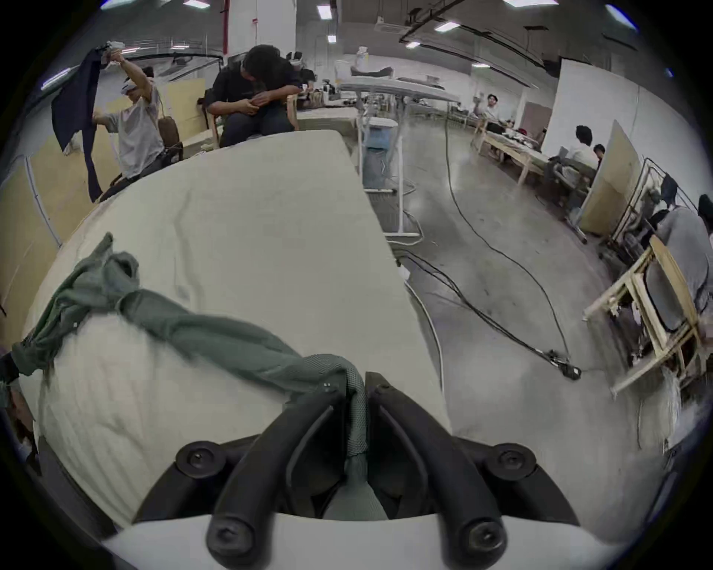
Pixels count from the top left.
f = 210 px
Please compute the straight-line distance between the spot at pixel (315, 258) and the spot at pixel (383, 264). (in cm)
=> 8.3
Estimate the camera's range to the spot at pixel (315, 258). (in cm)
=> 25.1
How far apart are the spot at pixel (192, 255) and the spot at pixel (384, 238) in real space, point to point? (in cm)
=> 28.4
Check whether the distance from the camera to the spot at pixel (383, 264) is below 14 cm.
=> No
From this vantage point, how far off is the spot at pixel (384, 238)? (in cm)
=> 28.1
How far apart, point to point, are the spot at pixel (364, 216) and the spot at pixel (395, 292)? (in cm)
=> 14.7
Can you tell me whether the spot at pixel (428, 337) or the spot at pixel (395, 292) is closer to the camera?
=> spot at pixel (395, 292)
